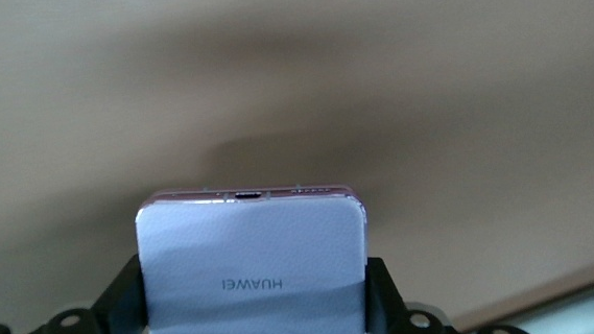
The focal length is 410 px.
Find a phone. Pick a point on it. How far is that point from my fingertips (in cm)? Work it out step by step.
Where the fingertips would meet: at (257, 270), depth ≈ 16.4 cm
Phone: at (255, 271), depth ≈ 12.9 cm
Forward = object depth - fingertip depth = 12.9 - 16.4 = -3.5 cm
Right of the fingertips ≈ 0.1 cm
Down from the fingertips ≈ -1.3 cm
Total distance = √(forward² + right² + down²) = √((-3.5)² + 0.1² + (-1.3)²) = 3.7 cm
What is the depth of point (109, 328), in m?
0.116
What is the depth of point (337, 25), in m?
0.197
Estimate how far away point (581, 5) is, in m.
0.218
